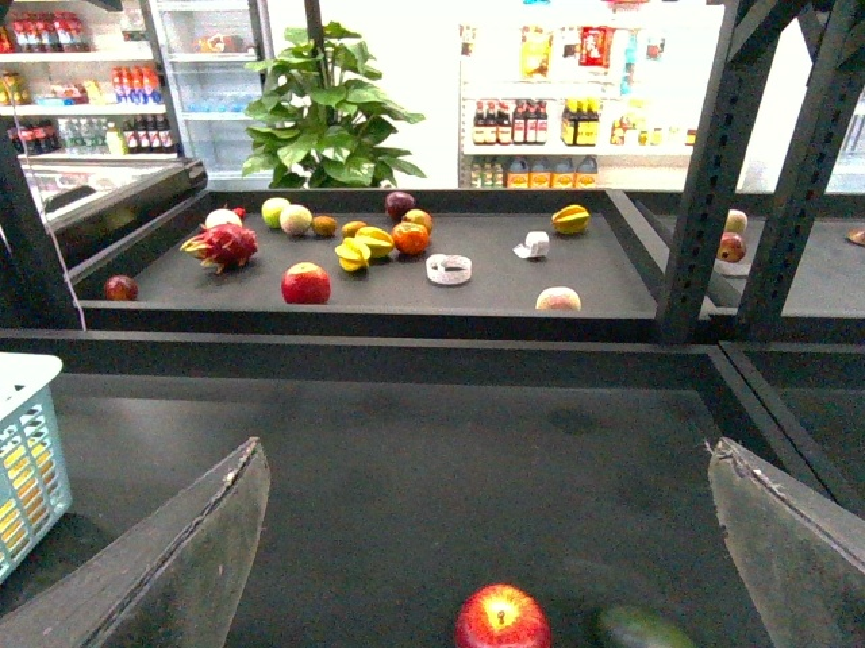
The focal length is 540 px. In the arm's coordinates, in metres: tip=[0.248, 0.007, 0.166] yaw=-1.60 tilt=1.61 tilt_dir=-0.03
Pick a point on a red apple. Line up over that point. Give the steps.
Red apple: at (502, 618)
Going straight down, the gripper lands: below the picture
Gap right in the picture ≈ 0.038 m
Gap up in the picture ≈ 0.203 m
Picture right, in the arm's axes = (cos(yaw), sin(yaw)) = (cos(-1.60), sin(-1.60)) = (-0.029, -1.000)
Picture up, in the arm's axes = (-sin(yaw), cos(yaw)) = (1.000, -0.029)
Move = gap right * picture right + gap up * picture up = 0.038 * (-0.029, -1.000) + 0.203 * (1.000, -0.029) = (0.202, -0.044) m
Target = tip + move = (0.248, 0.007) + (0.202, -0.044) = (0.450, -0.037) m
Length of the move = sqrt(0.202^2 + (-0.044)^2) = 0.207 m
Lined up before moving (within 0.02 m)? 0.207 >= 0.02, so no
